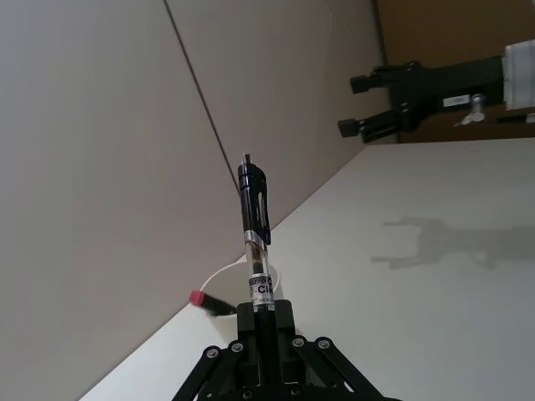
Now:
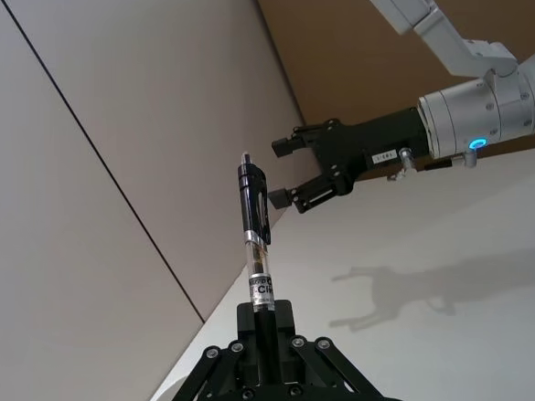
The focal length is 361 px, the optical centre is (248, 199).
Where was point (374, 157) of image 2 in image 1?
[446, 100]
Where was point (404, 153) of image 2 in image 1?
[476, 99]
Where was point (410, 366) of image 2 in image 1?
[438, 302]
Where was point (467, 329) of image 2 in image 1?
[503, 283]
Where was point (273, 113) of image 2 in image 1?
[356, 63]
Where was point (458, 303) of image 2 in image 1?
[501, 261]
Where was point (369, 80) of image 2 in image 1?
[466, 39]
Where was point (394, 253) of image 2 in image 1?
[449, 210]
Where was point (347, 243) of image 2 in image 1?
[403, 196]
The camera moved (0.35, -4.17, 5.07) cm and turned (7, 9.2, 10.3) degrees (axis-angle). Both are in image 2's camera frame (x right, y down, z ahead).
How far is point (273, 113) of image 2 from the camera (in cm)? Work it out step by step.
Same point in image 1: (356, 63)
Lens distortion: small
Without the rotation = (356, 63) rotated by (-7, -9.2, -10.3) degrees = (272, 104)
Parallax in y = 104 - 113 = -9 px, too small to triangulate
Estimated depth ≈ 91.1 cm
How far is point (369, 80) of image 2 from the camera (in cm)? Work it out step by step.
Same point in image 1: (466, 39)
Lens distortion: small
Without the rotation = (466, 39) rotated by (-7, -9.2, -10.3) degrees = (362, 71)
Parallax in y = 71 - 80 = -9 px, too small to triangulate
Estimated depth ≈ 77.3 cm
